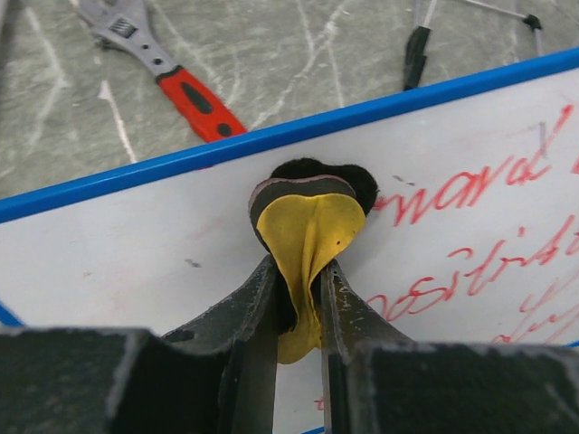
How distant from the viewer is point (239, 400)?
0.209 ft

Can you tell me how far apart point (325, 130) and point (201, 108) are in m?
0.24

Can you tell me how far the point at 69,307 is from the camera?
5.89 inches

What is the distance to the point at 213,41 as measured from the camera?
1.288 feet

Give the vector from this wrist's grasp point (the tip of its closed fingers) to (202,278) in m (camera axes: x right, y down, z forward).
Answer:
(-0.039, 0.005, 0.003)

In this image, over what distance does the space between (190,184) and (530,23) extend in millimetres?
508

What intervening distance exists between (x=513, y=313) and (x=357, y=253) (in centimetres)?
11.5

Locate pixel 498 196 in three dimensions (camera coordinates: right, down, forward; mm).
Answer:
(87, -9, 156)

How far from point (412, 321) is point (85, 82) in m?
0.34

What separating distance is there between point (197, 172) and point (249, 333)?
0.06 m

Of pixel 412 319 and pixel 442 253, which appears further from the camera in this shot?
pixel 412 319

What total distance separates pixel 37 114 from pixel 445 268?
13.62 inches

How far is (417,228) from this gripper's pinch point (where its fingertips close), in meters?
0.05

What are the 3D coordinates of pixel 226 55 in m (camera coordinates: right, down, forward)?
(-0.060, -0.158, 0.387)

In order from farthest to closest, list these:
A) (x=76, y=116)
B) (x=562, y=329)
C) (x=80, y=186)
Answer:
(x=76, y=116) → (x=562, y=329) → (x=80, y=186)

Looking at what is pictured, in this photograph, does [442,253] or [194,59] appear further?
[194,59]

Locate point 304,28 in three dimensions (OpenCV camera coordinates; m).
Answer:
(0.017, -0.199, 0.412)

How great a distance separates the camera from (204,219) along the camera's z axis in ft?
0.45

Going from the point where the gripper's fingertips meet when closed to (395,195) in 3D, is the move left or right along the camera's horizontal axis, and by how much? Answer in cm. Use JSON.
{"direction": "right", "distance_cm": 3.4}

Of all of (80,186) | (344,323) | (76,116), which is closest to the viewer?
(344,323)

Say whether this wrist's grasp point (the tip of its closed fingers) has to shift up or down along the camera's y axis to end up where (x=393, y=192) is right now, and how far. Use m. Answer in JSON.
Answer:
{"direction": "up", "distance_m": 0.028}

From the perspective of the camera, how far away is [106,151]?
1.098 feet

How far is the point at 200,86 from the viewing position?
0.35 metres

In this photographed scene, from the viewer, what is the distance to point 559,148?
14.7cm

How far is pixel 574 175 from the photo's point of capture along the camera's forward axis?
6.20 inches

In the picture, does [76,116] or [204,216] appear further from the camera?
[76,116]

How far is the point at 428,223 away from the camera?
0.16 m
